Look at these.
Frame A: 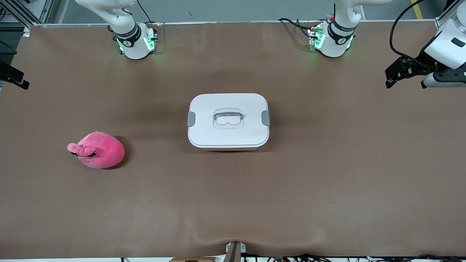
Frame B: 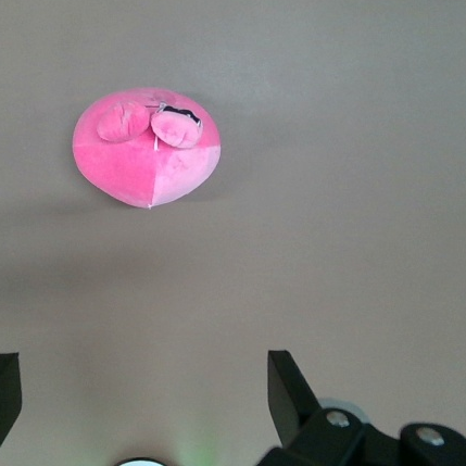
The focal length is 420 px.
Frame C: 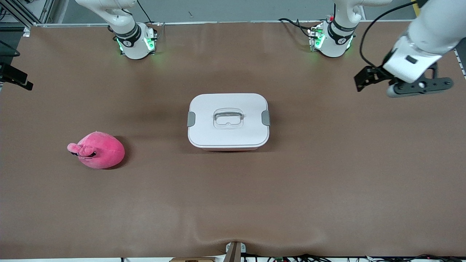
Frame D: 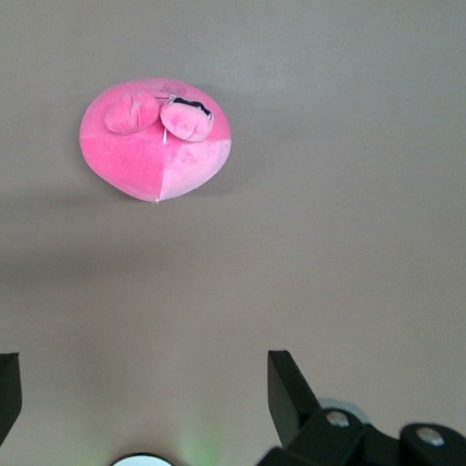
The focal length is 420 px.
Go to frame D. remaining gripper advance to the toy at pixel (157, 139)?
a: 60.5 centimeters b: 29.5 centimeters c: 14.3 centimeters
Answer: b
